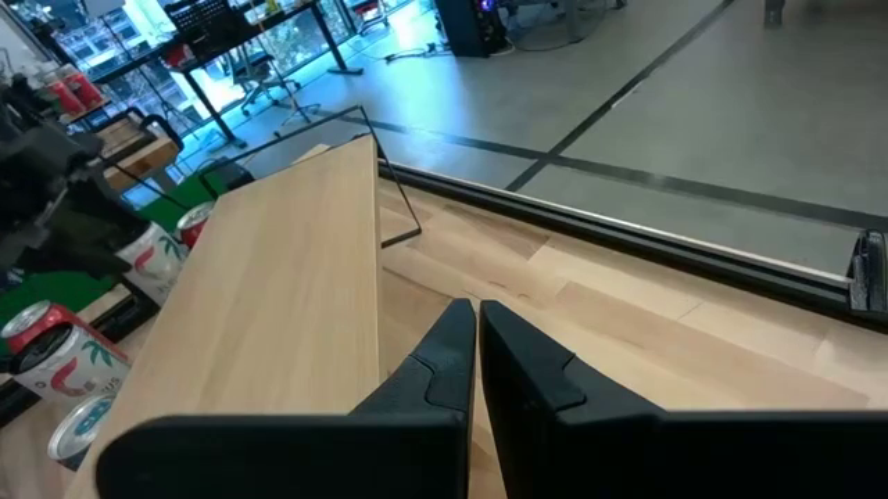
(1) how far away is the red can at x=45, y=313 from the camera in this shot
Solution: Close to 36.2 cm.
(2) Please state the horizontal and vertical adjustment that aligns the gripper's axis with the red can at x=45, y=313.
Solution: The alignment correction needed for the red can at x=45, y=313 in gripper coordinates is 33.2 cm to the left and 12.5 cm down.
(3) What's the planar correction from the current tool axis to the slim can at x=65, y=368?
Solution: You'd move 29.4 cm to the left and 15.0 cm down.
